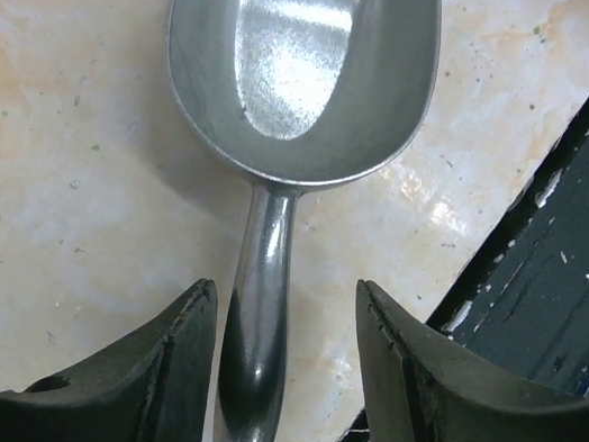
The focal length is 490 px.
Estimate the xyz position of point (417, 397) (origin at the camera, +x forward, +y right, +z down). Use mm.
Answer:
(80, 20, 29)

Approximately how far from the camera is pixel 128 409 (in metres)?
0.068

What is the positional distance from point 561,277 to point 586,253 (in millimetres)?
15

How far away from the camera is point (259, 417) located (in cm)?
14.3

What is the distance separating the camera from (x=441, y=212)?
190mm

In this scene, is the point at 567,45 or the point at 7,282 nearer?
the point at 7,282

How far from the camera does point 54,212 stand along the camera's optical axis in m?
0.164

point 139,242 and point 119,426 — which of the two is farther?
point 139,242

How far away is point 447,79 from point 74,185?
0.473ft

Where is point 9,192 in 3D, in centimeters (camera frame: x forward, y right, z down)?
(16.1, -9.6, -0.9)

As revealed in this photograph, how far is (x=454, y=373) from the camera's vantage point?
80 millimetres

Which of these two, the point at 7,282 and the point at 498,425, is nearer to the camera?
the point at 498,425

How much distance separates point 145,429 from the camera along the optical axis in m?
0.076

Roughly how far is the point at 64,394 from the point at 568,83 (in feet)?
0.700

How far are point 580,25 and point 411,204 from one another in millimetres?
105

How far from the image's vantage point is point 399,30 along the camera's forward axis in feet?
0.545

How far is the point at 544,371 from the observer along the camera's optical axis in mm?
196

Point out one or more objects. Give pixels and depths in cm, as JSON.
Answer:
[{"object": "scoop", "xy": [296, 84], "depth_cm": 17.3}]
